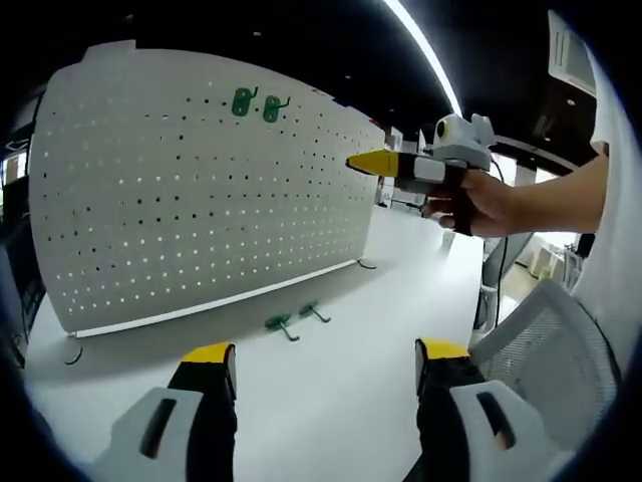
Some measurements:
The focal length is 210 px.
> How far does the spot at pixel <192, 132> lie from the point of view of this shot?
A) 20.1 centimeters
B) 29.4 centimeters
A) 20.1 centimeters
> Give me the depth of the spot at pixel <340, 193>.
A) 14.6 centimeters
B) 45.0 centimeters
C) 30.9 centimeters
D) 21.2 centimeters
B) 45.0 centimeters
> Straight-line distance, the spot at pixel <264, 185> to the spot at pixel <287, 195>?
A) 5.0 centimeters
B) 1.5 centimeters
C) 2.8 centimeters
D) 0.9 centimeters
A) 5.0 centimeters
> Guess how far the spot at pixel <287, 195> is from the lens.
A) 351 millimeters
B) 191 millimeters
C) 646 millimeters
A) 351 millimeters
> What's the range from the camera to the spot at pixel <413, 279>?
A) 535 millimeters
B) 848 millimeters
A) 535 millimeters
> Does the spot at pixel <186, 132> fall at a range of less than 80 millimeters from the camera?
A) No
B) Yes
A) No
